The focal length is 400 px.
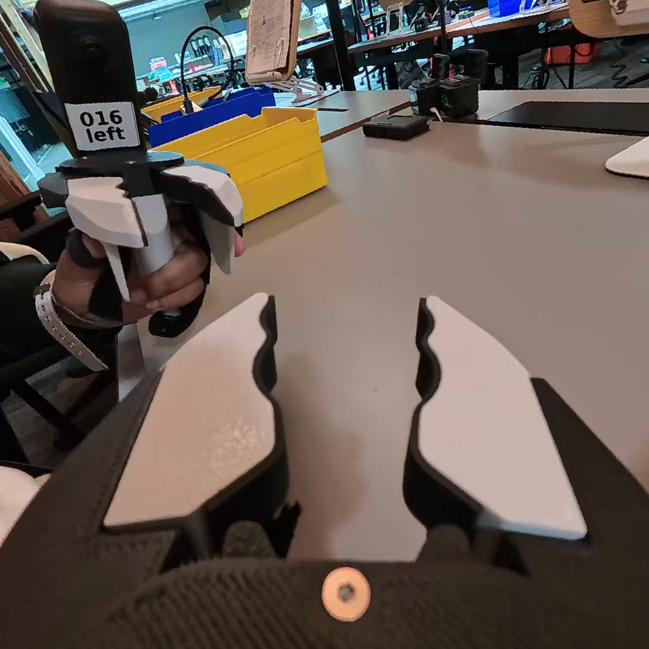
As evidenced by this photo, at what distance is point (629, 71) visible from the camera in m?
2.948

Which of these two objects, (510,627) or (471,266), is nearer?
(510,627)

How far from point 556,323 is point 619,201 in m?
0.183

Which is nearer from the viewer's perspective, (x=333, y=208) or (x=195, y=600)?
(x=195, y=600)

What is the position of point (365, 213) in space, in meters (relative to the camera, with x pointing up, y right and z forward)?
(0.137, 0.052, 0.477)

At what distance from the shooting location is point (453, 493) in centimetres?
6.7

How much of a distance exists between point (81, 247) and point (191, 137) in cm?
50.6

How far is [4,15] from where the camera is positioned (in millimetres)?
4771

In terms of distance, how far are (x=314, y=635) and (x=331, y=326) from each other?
0.278m

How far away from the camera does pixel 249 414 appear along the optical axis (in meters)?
0.083

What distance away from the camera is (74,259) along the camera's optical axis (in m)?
0.231

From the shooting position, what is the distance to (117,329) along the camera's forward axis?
1.176 ft

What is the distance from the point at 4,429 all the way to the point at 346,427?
38.5 cm

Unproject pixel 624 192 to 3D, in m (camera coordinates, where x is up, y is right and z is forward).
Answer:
(0.124, 0.281, 0.350)

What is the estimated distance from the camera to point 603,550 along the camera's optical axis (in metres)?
0.058

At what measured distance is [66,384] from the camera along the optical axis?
5.292 ft

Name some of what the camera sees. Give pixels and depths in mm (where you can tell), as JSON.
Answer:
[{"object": "black mat", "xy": [592, 116], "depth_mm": 516}, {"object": "table", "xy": [489, 257], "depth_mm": 334}, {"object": "blue bin", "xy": [214, 114]}]

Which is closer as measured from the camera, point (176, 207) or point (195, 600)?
point (195, 600)
